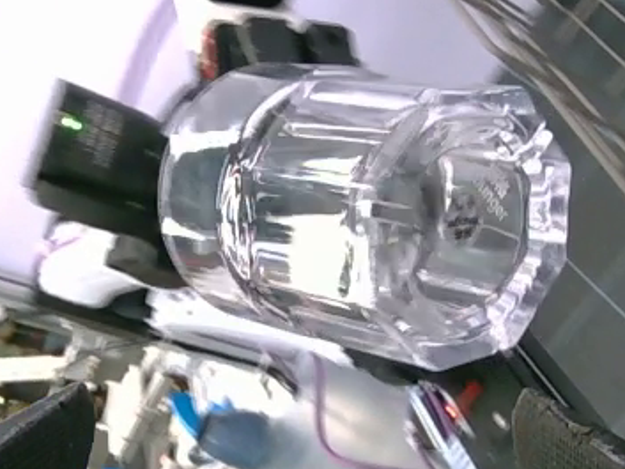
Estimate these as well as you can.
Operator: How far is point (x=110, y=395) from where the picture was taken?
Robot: approx. 65.6 in
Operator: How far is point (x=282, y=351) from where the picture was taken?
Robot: approx. 39.5 in
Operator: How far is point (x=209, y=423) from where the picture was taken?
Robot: approx. 38.9 in
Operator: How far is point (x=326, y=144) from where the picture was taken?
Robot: approx. 6.0 in
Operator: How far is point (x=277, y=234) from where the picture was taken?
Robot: approx. 6.4 in
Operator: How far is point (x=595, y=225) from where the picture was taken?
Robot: approx. 24.6 in
